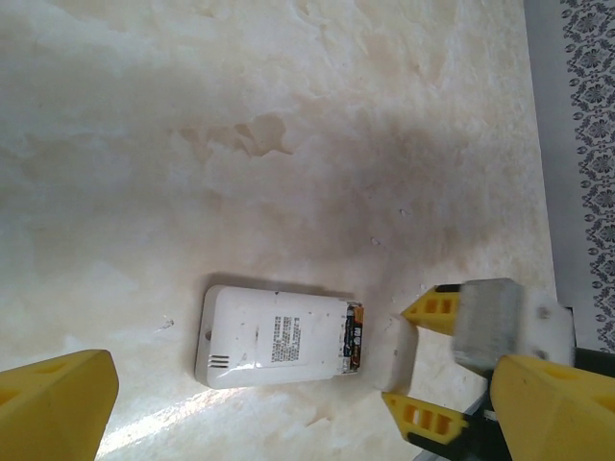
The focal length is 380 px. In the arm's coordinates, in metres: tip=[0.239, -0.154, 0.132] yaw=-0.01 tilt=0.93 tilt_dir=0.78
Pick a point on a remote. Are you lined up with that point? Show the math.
Remote: pixel (279, 336)
Where the gripper would land, going straight down: (131, 330)
Error right in the image: about 0.076 m
Error up in the image: about -0.007 m
Image right, in the arm's axes = (cos(yaw), sin(yaw)) = (cos(-0.01), sin(-0.01)) = (1.000, -0.010)
Image up, in the arm's axes = (-sin(yaw), cos(yaw)) = (0.010, 1.000)
Move = error right * image right + error up * image up = 0.076 * (1.000, -0.010) + (-0.007) * (0.010, 1.000) = (0.076, -0.008) m
Goal = tip + move = (0.239, -0.154) + (0.076, -0.008) = (0.315, -0.162) m
Length of the move = sqrt(0.076^2 + (-0.008)^2) = 0.076 m
Lined up (within 0.02 m)? 0.076 >= 0.02, so no
